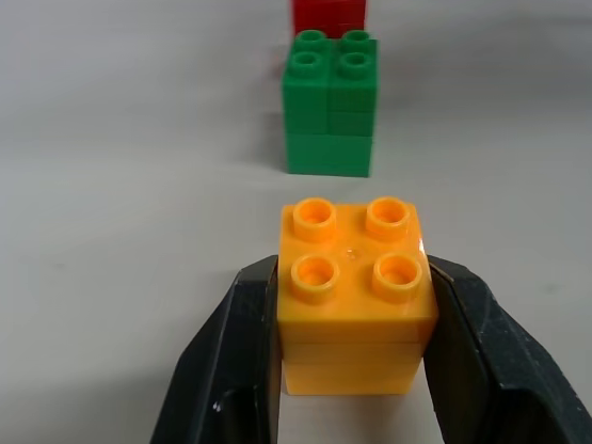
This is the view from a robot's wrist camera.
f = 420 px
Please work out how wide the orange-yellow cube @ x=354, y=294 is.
3 cm
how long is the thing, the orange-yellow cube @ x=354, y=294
4 cm
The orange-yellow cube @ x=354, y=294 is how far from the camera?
8 cm
